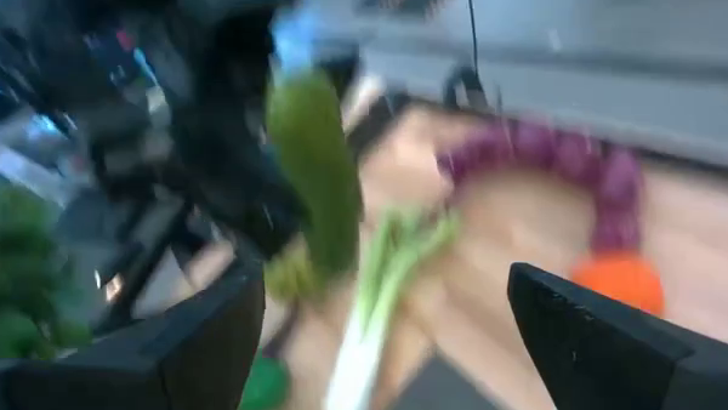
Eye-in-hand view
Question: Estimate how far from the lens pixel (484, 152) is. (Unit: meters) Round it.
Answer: 0.53 m from the camera.

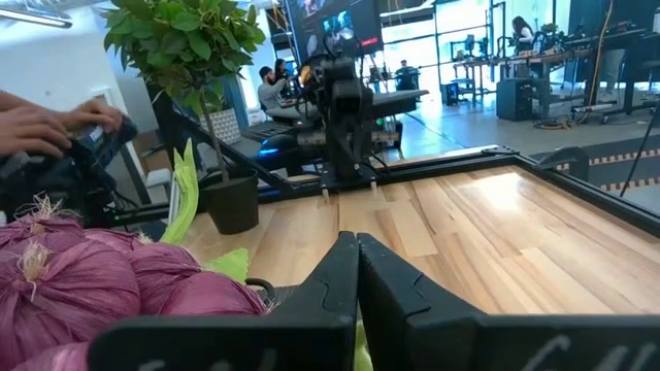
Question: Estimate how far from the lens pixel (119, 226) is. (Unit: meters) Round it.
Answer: 0.80 m from the camera.

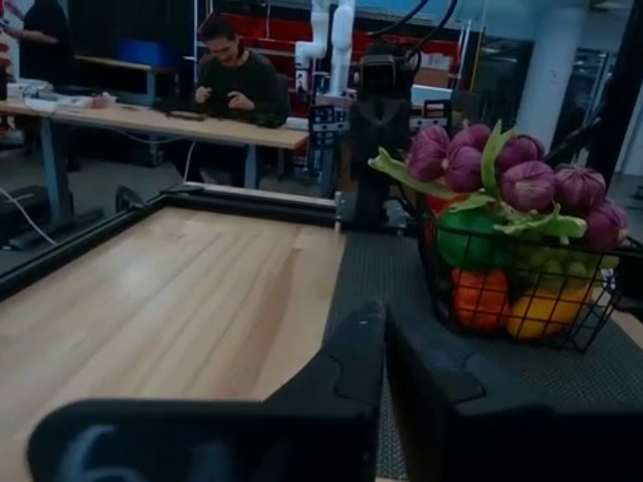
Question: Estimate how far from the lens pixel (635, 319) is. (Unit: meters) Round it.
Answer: 0.53 m from the camera.

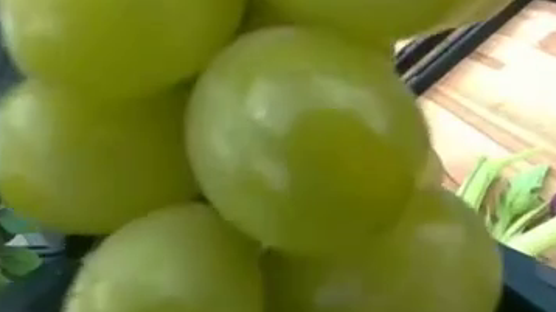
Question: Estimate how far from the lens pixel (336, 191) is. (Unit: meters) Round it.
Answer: 0.05 m from the camera.

